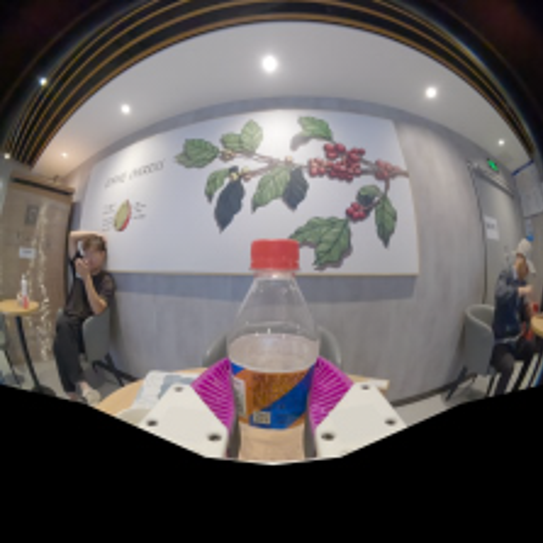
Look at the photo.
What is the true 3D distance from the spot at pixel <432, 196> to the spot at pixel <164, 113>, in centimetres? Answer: About 230 centimetres
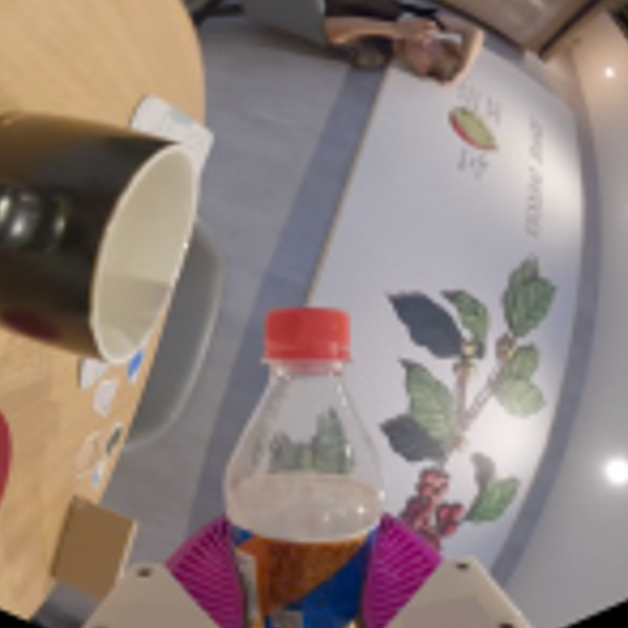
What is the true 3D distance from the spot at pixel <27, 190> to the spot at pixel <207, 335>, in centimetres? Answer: About 98 centimetres
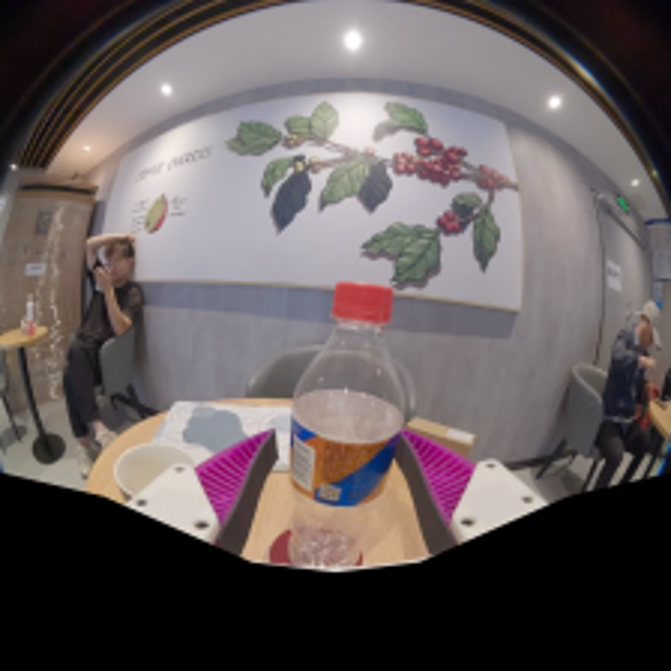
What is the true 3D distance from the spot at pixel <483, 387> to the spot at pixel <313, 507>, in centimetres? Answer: About 136 centimetres
